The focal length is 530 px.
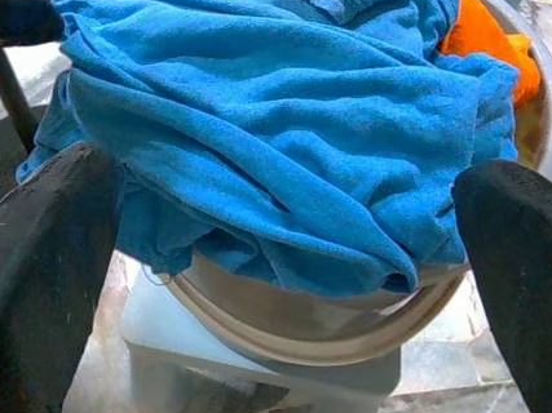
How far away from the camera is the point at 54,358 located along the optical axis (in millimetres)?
72

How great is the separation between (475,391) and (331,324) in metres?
0.579

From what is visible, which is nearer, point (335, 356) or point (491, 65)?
point (491, 65)

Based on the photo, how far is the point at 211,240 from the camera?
10.09 inches

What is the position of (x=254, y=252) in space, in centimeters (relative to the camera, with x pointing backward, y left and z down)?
(-24.5, 1.0, 2.2)

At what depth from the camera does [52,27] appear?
250mm

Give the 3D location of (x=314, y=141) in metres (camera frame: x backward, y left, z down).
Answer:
(-0.237, -0.018, -0.030)

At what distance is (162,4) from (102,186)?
0.684 ft

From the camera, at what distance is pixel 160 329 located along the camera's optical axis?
0.557 metres

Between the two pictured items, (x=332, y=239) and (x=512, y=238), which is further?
(x=332, y=239)

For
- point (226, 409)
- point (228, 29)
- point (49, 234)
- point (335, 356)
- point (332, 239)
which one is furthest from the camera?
point (226, 409)

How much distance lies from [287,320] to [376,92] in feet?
0.534

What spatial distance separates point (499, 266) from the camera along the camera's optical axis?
0.090 metres

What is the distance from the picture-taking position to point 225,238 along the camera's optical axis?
25.3 cm

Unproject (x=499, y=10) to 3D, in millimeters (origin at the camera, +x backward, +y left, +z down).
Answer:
(-396, -172, -150)

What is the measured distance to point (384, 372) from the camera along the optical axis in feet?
1.792

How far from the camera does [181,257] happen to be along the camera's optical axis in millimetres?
272

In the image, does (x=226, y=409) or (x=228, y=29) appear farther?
(x=226, y=409)

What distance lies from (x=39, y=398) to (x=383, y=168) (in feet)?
0.624

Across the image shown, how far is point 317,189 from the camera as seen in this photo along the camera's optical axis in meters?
0.227

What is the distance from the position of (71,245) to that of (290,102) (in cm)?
17.8

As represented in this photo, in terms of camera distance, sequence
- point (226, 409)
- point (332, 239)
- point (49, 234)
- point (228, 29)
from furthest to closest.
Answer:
1. point (226, 409)
2. point (228, 29)
3. point (332, 239)
4. point (49, 234)
